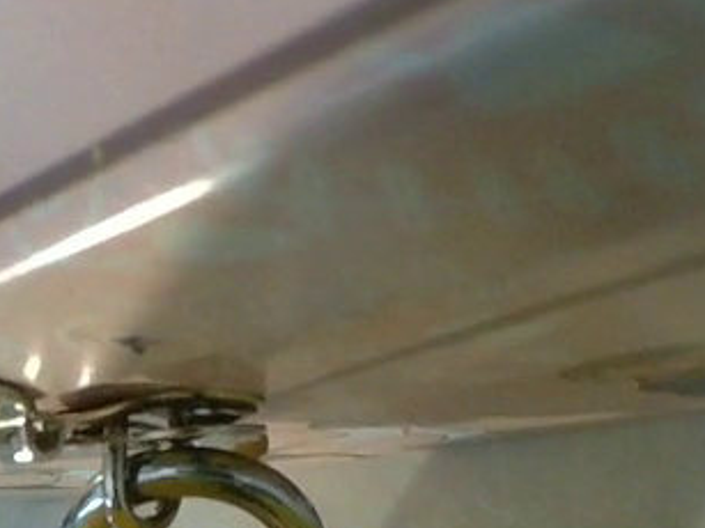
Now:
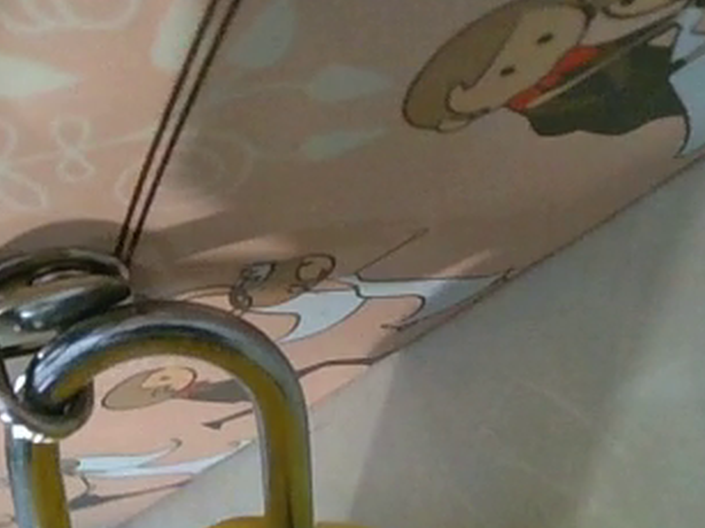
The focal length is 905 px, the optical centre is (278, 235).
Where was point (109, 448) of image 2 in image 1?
hidden
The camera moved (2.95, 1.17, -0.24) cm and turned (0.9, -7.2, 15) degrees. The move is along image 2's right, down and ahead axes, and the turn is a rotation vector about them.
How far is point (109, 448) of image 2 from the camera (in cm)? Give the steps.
Same point in image 1: hidden, so can't triangulate
Depth: about 12.7 cm
